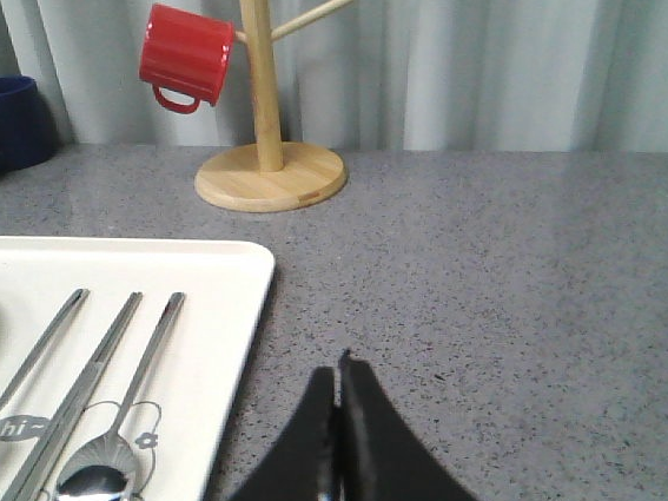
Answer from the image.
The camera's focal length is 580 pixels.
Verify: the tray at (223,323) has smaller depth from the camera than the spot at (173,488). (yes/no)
No
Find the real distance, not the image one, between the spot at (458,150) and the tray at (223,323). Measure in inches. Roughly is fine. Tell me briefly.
The distance is about 15 inches.
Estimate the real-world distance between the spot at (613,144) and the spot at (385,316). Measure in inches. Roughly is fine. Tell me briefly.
The distance is about 16 inches.
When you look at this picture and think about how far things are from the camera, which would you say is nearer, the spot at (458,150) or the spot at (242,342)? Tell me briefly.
That's the spot at (242,342).
